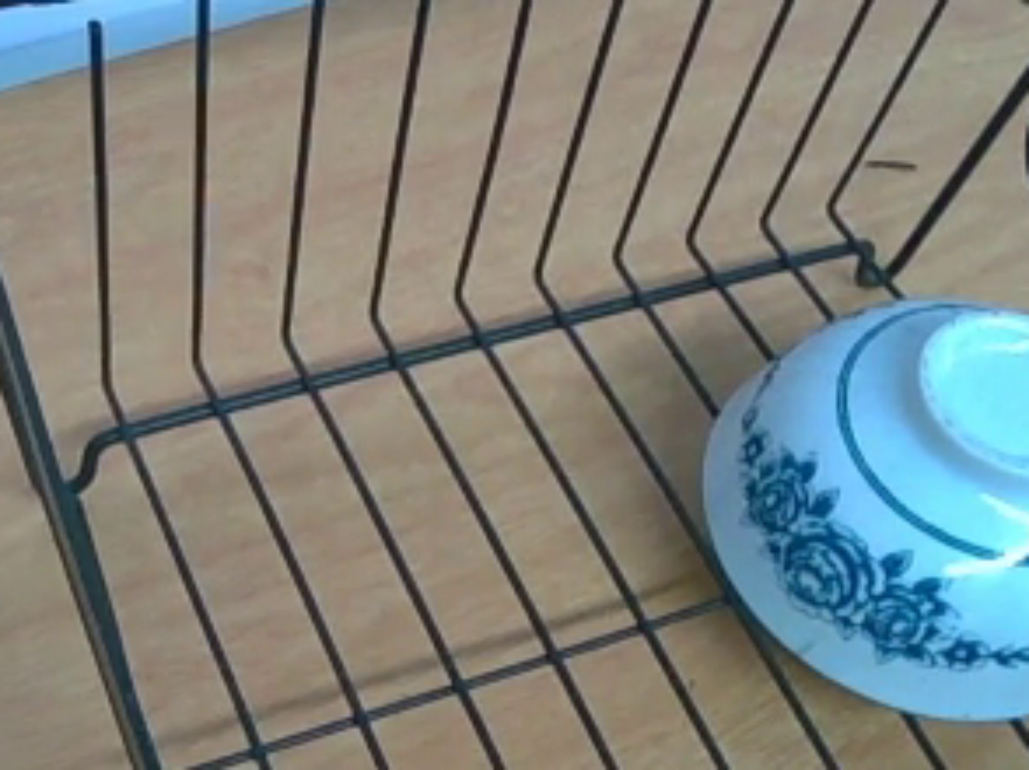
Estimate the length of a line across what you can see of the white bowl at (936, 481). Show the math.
Physical size ≈ 9.8 cm
Edges: (899, 707), (966, 307)
Size in the image = √((966 − 899)² + (707 − 307)²) = 406 px
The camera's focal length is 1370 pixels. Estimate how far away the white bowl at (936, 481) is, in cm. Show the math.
Depth = focal length × physical size / size in the image = 1370 × 9.8 / 406 = 33.1 cm
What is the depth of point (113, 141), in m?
0.453
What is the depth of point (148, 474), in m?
0.383
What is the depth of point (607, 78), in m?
0.486
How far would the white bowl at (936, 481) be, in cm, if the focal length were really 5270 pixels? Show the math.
Depth = focal length × physical size / size in the image = 5270 × 9.8 / 406 = 127.2 cm
